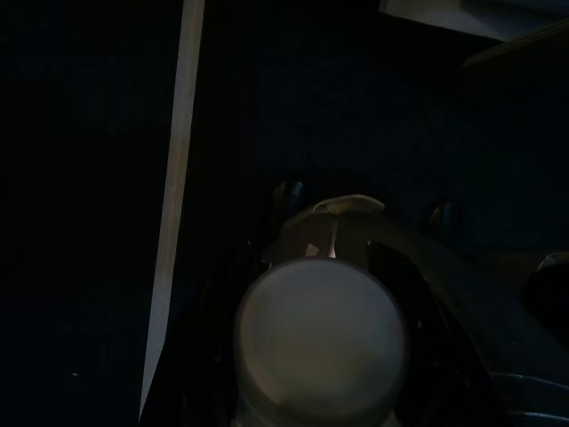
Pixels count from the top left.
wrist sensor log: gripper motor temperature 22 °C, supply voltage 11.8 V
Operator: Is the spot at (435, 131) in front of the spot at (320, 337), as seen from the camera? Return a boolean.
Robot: False
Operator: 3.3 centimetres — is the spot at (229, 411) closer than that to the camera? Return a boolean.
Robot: False
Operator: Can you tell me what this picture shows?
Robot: A very dark view with a pale rounded object at the bottom centre, some dim shapes around it and a long light strip running down the left side.
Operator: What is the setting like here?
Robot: It is a very dimly lit place with a dark surface crossed by a pale strip.
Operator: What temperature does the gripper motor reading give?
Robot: 22 °C
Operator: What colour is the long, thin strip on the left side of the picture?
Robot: Pale beige or grey
